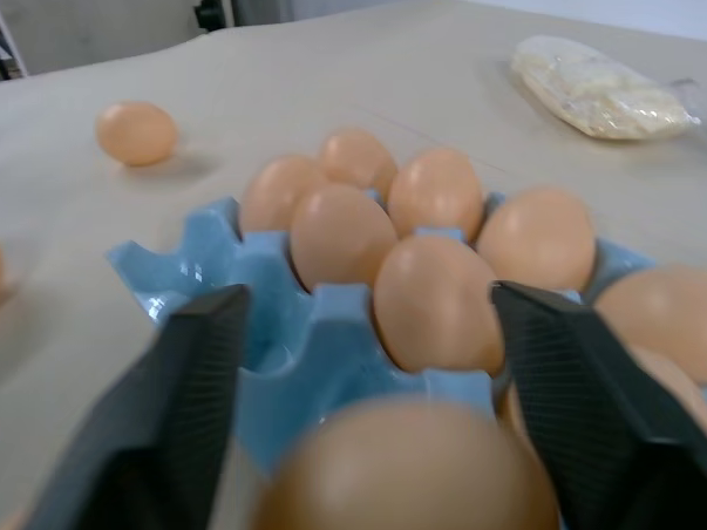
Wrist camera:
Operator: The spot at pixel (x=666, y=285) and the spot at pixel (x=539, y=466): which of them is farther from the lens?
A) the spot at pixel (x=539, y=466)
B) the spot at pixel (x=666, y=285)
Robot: B
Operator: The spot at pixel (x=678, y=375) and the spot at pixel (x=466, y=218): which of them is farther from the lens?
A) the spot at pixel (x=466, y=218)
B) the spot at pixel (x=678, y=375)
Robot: A
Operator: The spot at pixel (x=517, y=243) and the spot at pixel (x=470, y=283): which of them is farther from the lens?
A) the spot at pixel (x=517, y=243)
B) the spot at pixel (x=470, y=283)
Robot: A
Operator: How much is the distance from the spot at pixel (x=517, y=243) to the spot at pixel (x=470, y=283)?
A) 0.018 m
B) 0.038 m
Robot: B
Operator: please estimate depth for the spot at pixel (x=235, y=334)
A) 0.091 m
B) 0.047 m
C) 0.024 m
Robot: A
